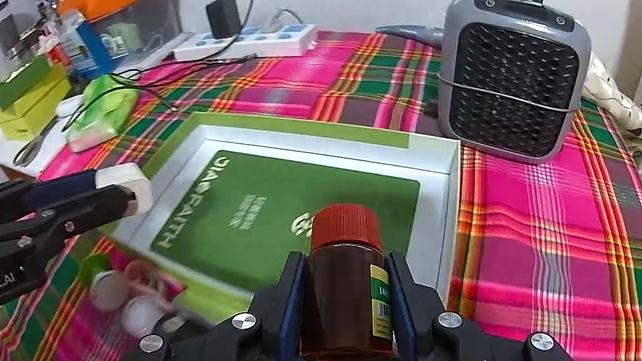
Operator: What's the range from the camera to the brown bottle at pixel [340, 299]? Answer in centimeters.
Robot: The distance from the camera to the brown bottle at pixel [340, 299] is 9 cm.
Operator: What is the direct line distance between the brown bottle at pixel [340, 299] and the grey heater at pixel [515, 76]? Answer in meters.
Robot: The distance of the brown bottle at pixel [340, 299] from the grey heater at pixel [515, 76] is about 0.19 m.
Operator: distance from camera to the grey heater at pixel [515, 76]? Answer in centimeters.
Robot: The grey heater at pixel [515, 76] is at a depth of 19 cm.
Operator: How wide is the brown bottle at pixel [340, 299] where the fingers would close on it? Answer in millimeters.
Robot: Side to side, the width of the brown bottle at pixel [340, 299] is about 25 mm.
